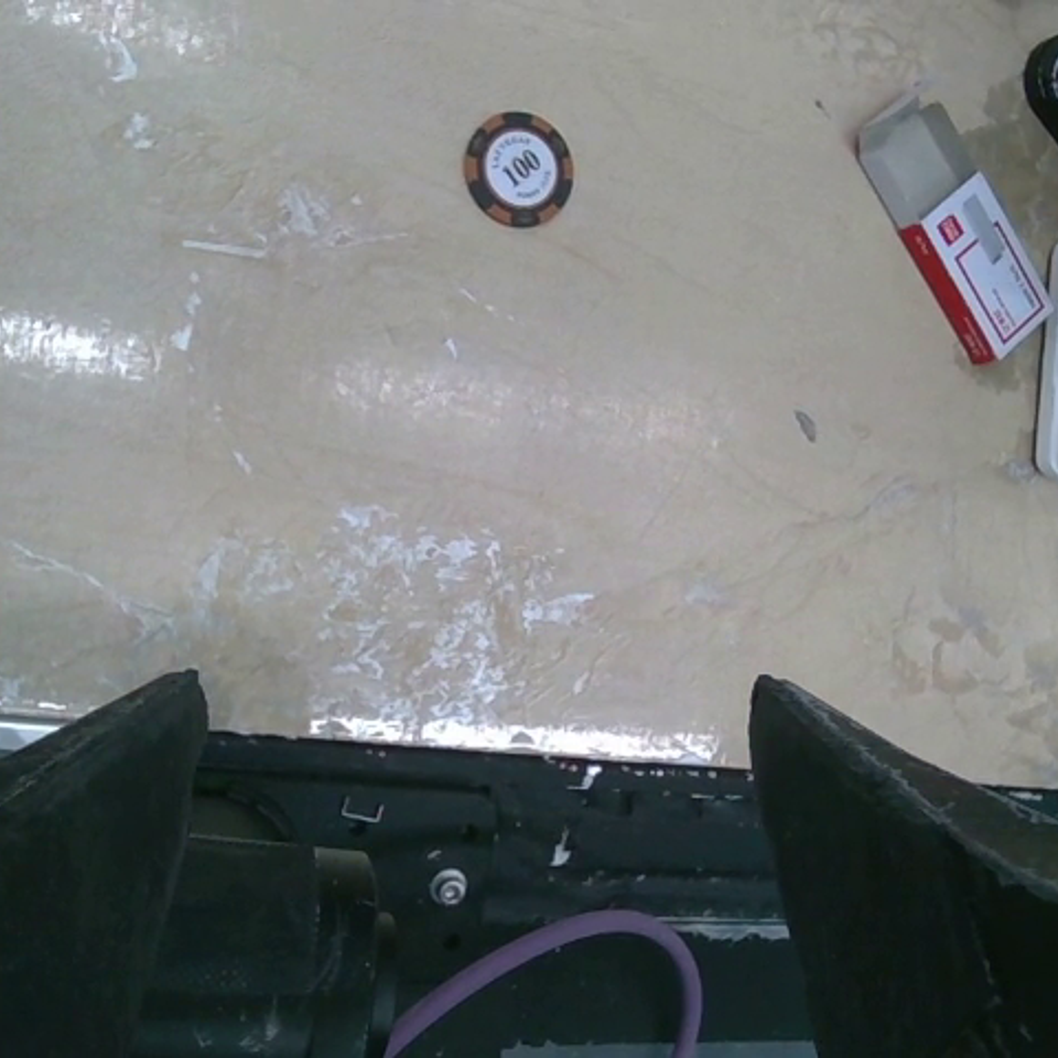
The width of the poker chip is four centimetres.
